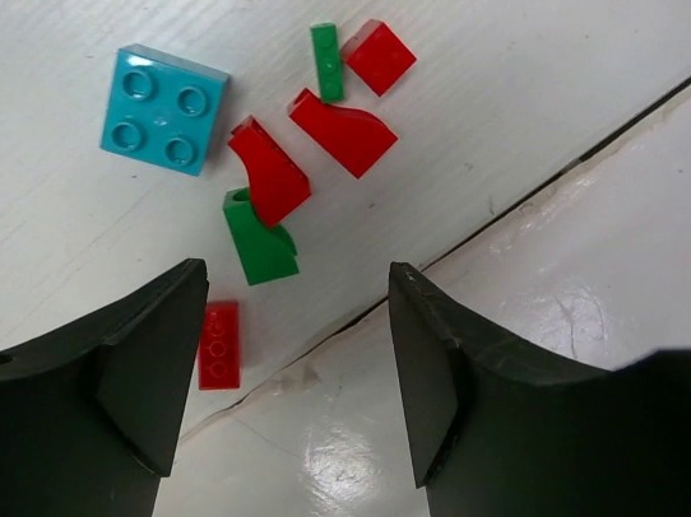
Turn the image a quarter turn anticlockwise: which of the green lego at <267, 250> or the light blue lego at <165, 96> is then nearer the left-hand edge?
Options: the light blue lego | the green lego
the light blue lego
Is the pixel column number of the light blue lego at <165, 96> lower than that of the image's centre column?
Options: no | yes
yes
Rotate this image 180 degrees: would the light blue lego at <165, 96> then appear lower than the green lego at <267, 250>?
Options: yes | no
yes
